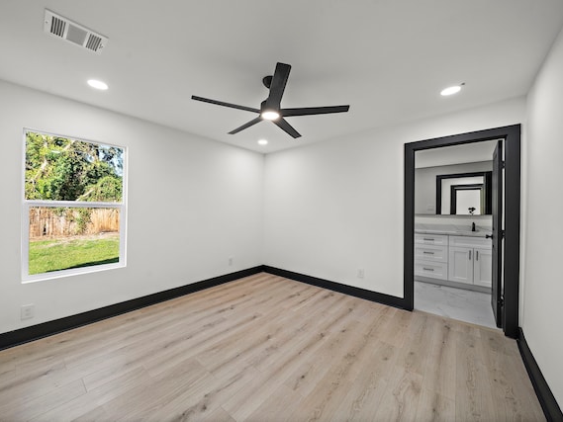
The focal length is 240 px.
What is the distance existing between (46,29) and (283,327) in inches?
121

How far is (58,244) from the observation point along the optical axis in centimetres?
243

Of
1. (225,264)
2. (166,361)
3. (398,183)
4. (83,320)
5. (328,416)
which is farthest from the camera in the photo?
(225,264)

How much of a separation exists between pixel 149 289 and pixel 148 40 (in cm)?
277

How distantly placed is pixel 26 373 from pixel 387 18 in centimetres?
353

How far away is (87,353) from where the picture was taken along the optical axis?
6.63ft

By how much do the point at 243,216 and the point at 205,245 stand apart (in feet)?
3.09

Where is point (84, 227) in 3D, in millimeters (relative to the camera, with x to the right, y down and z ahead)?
(-2224, 188, 2610)

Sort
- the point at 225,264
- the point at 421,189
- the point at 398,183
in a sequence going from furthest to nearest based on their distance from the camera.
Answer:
1. the point at 421,189
2. the point at 225,264
3. the point at 398,183

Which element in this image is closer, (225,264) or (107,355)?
(107,355)

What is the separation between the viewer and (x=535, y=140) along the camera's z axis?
2.18m

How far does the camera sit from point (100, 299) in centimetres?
263

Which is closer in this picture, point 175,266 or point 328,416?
point 328,416

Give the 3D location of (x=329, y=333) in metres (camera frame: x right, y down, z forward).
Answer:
(0.49, 1.26, 2.54)

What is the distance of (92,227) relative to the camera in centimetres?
267

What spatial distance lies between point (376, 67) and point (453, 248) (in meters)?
3.44

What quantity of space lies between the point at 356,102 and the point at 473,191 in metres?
3.36

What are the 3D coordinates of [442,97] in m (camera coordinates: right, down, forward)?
(1.60, -1.14, 2.54)

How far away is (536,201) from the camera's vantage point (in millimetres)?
2124

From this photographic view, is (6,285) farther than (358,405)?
Yes

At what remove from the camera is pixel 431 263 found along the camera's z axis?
171 inches

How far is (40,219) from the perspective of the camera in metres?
2.30

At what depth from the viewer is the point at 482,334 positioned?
2.60 m
